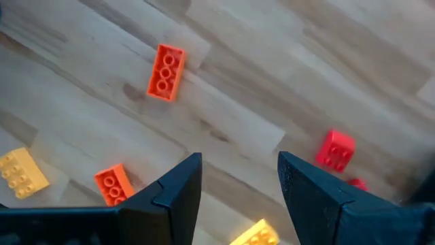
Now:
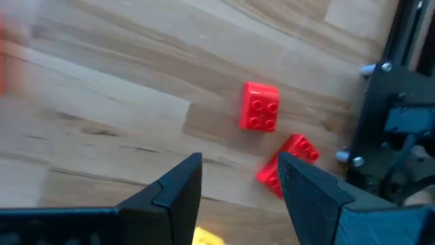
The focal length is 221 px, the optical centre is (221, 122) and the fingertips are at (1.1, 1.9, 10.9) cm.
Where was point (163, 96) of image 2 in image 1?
[267, 124]
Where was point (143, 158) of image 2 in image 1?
[242, 162]
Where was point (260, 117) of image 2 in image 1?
[335, 160]
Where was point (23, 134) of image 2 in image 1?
[179, 127]
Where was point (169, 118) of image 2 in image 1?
[267, 140]
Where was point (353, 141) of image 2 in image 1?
[411, 198]
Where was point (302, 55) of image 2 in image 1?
[387, 120]
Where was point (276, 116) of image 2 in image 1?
[348, 162]
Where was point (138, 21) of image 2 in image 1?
[267, 70]
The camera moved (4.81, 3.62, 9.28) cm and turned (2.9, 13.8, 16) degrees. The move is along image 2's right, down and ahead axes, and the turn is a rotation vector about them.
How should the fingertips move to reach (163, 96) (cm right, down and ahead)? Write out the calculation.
In image 1: (267, 124)
Lens distortion: small
With the camera's turn undone = (267, 124) rotated by (-2.9, -13.8, -16) degrees = (214, 130)
Disparity in x = 214 - 163 = 51 px
Pixels from centre = 214 - 221 = -7 px
Depth = (focal length × move right - pixels from centre × move ahead) / disparity = (221 × 4.81 - (-7) × 9.28) / 51 = (1063.01 - (-64.96)) / 51 = 1127.97 / 51 = 22.1 cm
Right of the camera = (x - centre x) × depth / focal length = (163 - 221) × 22.1 / 221 = -5.8 cm
Down from the camera = (y - centre y) × depth / focal length = (96 - 122) × 22.1 / 221 = -2.6 cm
Offset = (right, down, depth) - fingertips = (-5.8, -2.6, 22.1) - (1.1, 1.9, 10.9) = (-6.9, -4.5, 11.2) cm
Between the fingers? no
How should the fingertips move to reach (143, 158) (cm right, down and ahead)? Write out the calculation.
In image 1: (242, 162)
Lens distortion: small
With the camera's turn undone = (242, 162) rotated by (-2.9, -13.8, -16) degrees = (201, 174)
Disparity in x = 201 - 143 = 58 px
Pixels from centre = 201 - 221 = -20 px
Depth = (focal length × move right - pixels from centre × move ahead) / disparity = (221 × 4.81 - (-20) × 9.28) / 58 = (1063.01 - (-185.6)) / 58 = 1248.61 / 58 = 21.5 cm
Right of the camera = (x - centre x) × depth / focal length = (143 - 221) × 21.5 / 221 = -7.6 cm
Down from the camera = (y - centre y) × depth / focal length = (158 - 122) × 21.5 / 221 = 3.5 cm
Offset = (right, down, depth) - fingertips = (-7.6, 3.5, 21.5) - (1.1, 1.9, 10.9) = (-8.7, 1.6, 10.6) cm
Between the fingers? no
